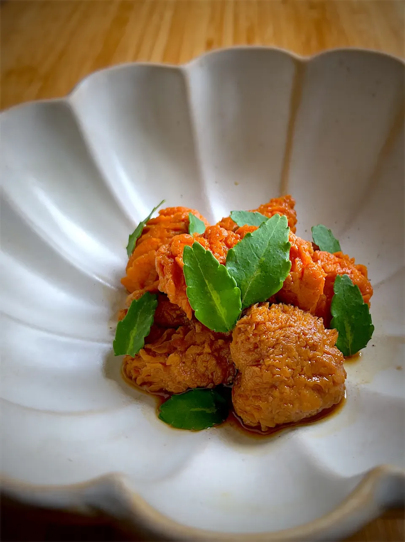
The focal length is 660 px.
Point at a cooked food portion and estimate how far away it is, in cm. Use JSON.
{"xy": [238, 315], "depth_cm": 22.6}
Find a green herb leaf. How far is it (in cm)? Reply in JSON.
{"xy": [261, 261], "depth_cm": 22.9}
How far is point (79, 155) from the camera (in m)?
0.301
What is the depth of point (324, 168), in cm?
31.0
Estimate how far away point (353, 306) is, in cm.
24.2
